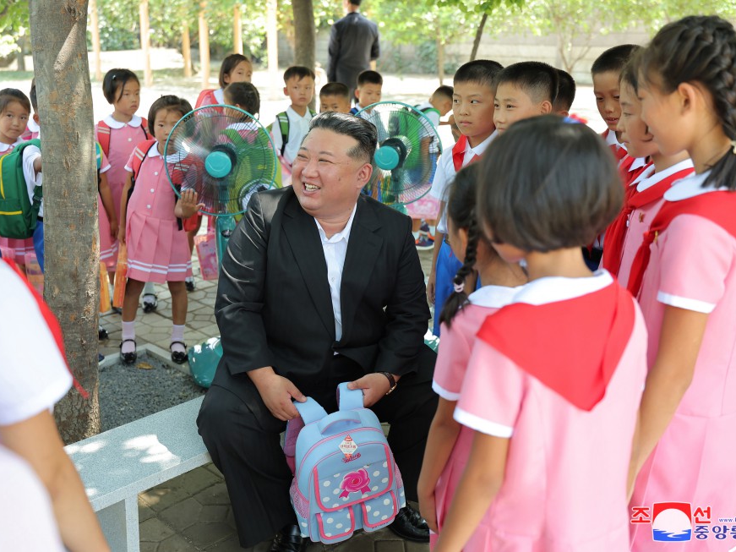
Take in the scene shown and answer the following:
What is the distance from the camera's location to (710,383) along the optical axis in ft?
6.65

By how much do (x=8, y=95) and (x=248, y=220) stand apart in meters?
2.73

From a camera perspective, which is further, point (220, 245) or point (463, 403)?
point (220, 245)

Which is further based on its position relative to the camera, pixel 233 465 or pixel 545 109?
pixel 545 109

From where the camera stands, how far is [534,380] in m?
1.50

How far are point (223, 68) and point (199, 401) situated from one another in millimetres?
4405

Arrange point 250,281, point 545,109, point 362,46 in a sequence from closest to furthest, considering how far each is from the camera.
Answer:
point 250,281, point 545,109, point 362,46

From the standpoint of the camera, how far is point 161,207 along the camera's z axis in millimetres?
4616

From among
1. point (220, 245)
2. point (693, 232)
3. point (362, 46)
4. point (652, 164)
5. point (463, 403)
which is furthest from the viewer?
point (362, 46)

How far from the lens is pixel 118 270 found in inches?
187

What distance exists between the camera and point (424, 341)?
3.45 meters

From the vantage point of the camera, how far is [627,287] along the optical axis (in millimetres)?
2233

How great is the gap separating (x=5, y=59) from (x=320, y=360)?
90.1 ft

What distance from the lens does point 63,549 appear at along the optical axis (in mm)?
1142

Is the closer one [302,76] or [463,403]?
[463,403]

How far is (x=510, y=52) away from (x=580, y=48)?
1945mm

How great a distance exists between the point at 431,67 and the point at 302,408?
2305 cm

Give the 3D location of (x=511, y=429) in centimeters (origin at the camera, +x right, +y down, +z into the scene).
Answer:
(29, 31, 153)

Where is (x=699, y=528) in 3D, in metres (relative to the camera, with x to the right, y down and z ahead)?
(0.93, 0.71, 2.14)

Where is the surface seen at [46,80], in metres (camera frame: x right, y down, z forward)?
(-1.29, -0.78, 2.99)

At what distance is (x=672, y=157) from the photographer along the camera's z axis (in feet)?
7.80

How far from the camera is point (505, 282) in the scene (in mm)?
1917

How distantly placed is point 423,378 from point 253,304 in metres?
0.79
